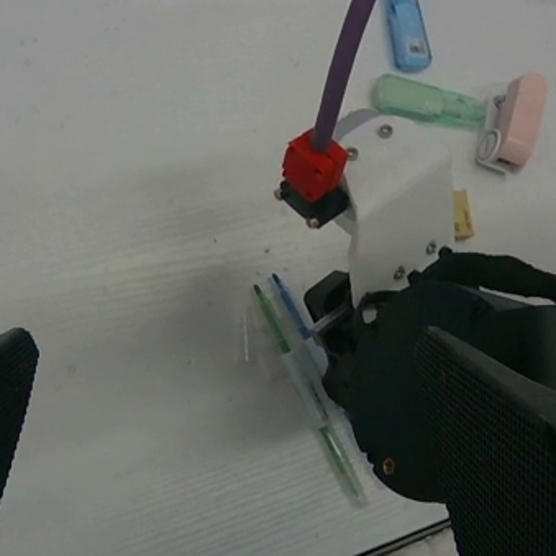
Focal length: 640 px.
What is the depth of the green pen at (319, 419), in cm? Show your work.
True size: about 14.5 cm
Edge pixels: (255, 284), (360, 505)
Size in pixels = sqrt((360 - 255)^2 + (505 - 284)^2) = 245 px
Distance = focal length * true size / size in pixels = 640 * 14.5 / 245 = 37.9 cm
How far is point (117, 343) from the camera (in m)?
0.362
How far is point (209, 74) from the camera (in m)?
0.414
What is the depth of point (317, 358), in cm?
38.7
